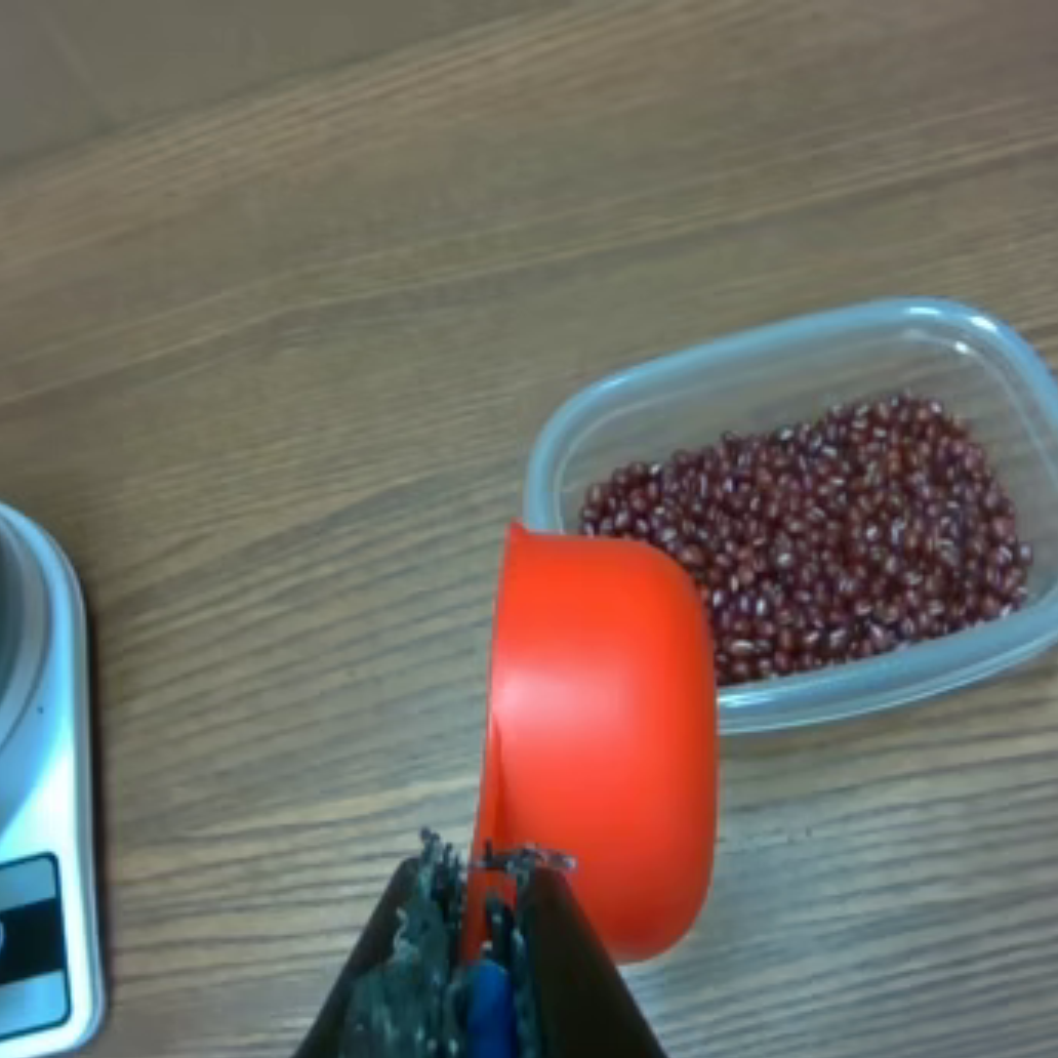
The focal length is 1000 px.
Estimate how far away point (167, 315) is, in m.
0.46
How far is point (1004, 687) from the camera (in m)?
0.33
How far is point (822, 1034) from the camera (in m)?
0.29
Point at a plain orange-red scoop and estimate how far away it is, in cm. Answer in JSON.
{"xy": [601, 656], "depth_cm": 11.7}
